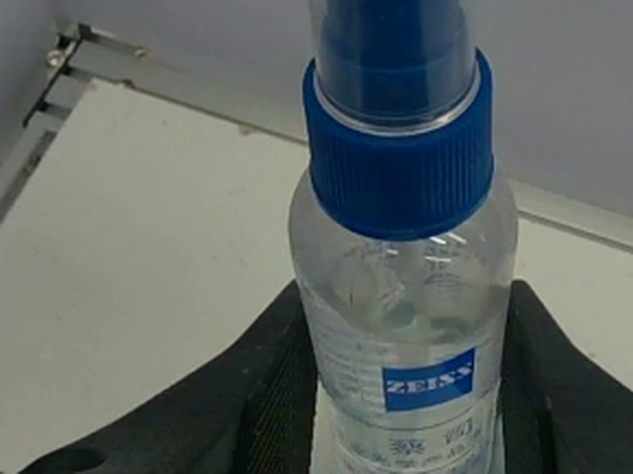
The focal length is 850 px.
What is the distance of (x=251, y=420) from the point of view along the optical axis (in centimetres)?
9.8

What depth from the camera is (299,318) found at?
13.0 cm

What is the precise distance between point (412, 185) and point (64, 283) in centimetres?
36.8

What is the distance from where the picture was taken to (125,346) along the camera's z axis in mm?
425

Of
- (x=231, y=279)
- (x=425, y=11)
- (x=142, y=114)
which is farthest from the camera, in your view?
(x=142, y=114)

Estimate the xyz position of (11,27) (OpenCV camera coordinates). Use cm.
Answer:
(-16.5, -11.6, 49.1)

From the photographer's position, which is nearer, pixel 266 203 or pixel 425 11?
pixel 425 11

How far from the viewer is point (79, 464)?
8.1 cm

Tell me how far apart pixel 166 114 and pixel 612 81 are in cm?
25.1

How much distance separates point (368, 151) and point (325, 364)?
0.153ft

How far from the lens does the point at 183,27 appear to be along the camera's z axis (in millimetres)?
508

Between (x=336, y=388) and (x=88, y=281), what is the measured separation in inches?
12.89

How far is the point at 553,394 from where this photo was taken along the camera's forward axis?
9.3 cm

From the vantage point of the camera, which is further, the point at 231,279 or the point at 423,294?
the point at 231,279

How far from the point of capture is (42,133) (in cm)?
49.8

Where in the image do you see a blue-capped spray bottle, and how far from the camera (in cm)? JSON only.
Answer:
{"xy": [401, 242], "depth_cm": 10.3}

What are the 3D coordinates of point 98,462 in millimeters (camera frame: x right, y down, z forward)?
(-19, 20, 82)

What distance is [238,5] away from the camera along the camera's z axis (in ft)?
1.573
